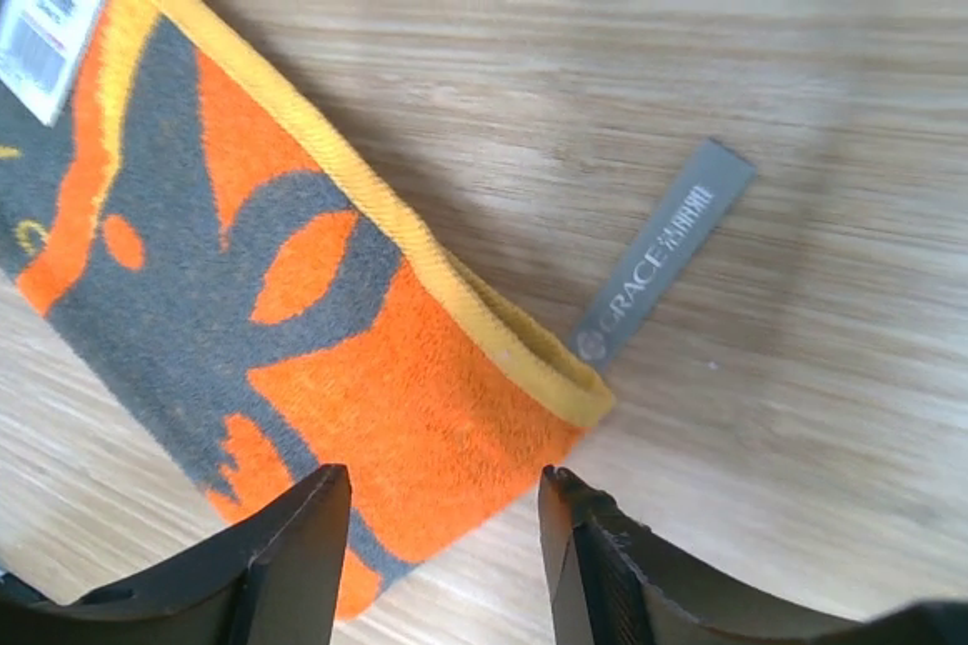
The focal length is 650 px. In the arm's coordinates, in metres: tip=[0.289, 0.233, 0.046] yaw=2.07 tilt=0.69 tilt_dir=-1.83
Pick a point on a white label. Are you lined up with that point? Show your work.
White label: at (42, 34)
Where the gripper would land if it went straight down: (486, 440)
Error right in the image ≈ -0.140 m
Error up in the image ≈ 0.097 m
Image right, in the arm's axes = (cos(yaw), sin(yaw)) = (cos(2.07), sin(2.07)) = (-0.479, 0.878)
Image up, in the arm's axes = (-sin(yaw), cos(yaw)) = (-0.878, -0.479)
Move = error right · image right + error up · image up = -0.140 · (-0.479, 0.878) + 0.097 · (-0.878, -0.479) = (-0.018, -0.169) m
Target = tip + move = (0.289, 0.233) + (-0.018, -0.169) = (0.271, 0.064) m
Distance to move = √((-0.018)² + (-0.169)²) = 0.170 m
Lined up (within 0.02 m)? 0.170 ≥ 0.02, so no
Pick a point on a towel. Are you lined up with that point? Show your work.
Towel: at (272, 312)
Where the gripper would land if it went straight down: (486, 440)
Error right in the image ≈ -0.069 m
Error up in the image ≈ 0.023 m
Image right, in the arm's axes = (cos(yaw), sin(yaw)) = (cos(2.07), sin(2.07)) = (-0.479, 0.878)
Image up, in the arm's axes = (-sin(yaw), cos(yaw)) = (-0.878, -0.479)
Move = error right · image right + error up · image up = -0.069 · (-0.479, 0.878) + 0.023 · (-0.878, -0.479) = (0.013, -0.072) m
Target = tip + move = (0.289, 0.233) + (0.013, -0.072) = (0.302, 0.161) m
Distance to move = √(0.013² + (-0.072)²) = 0.073 m
Lined up (within 0.02 m)? 0.073 ≥ 0.02, so no
